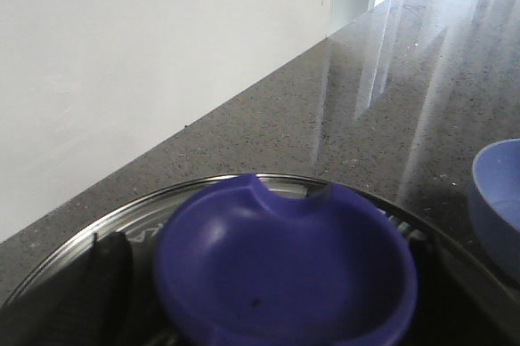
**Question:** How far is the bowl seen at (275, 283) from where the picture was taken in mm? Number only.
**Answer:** 101

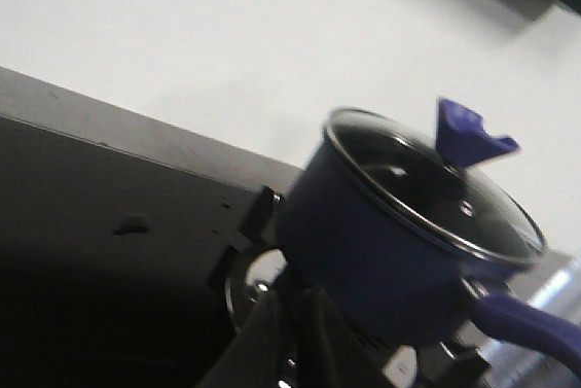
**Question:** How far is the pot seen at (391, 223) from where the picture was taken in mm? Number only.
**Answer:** 280

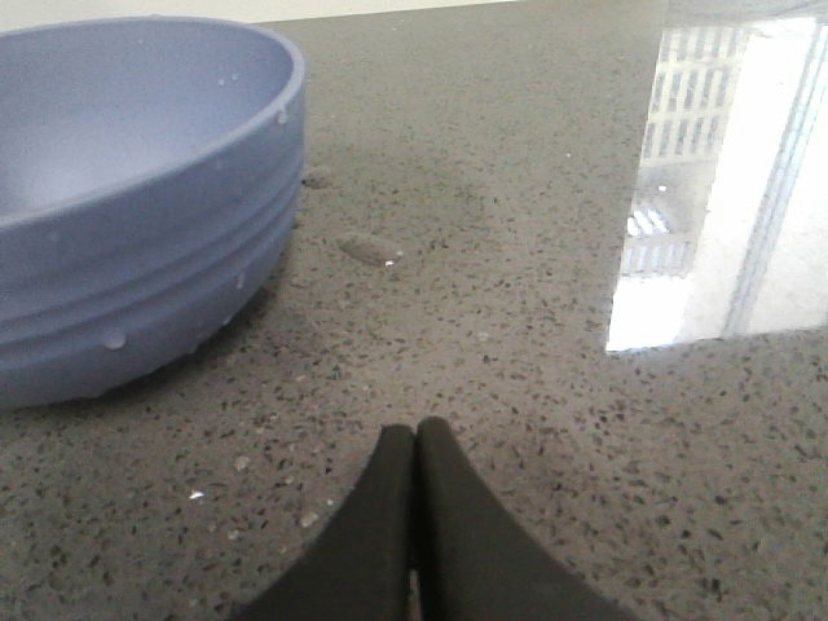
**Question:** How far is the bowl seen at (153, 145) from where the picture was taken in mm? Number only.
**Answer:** 233

